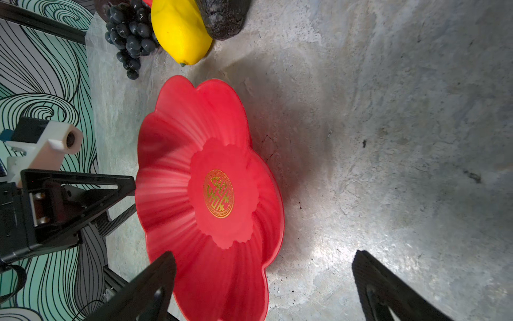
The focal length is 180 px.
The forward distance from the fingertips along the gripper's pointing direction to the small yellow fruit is 0.17 m.
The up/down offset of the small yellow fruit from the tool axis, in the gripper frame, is 0.11 m up.
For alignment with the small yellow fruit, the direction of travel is left.
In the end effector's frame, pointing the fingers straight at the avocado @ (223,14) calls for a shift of 0.04 m left and 0.13 m up.
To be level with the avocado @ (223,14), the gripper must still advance 0.15 m.
